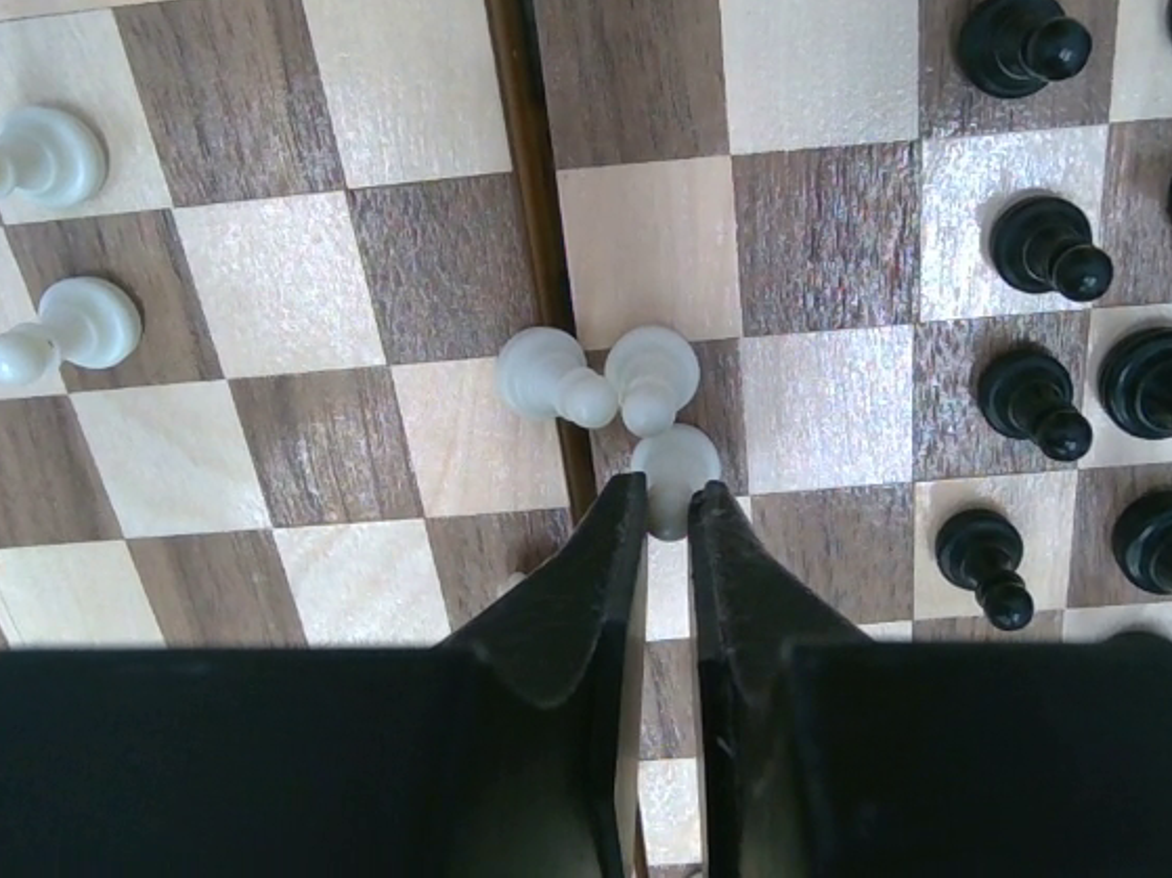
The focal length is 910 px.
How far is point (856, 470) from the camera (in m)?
0.17
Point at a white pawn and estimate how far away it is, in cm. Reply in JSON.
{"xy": [42, 164], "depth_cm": 13.6}
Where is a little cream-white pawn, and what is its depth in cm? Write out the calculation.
Location: (548, 386)
Edge pixels: (496, 365), (608, 385)
Size in pixels = sqrt((608 - 496)^2 + (385 - 365)^2) = 114 px
Actual size: about 1.9 cm
Distance = focal length * actual size / size in pixels = 910 * 1.9 / 114 = 15.2 cm
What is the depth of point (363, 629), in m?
0.18
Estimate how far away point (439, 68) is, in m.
0.14
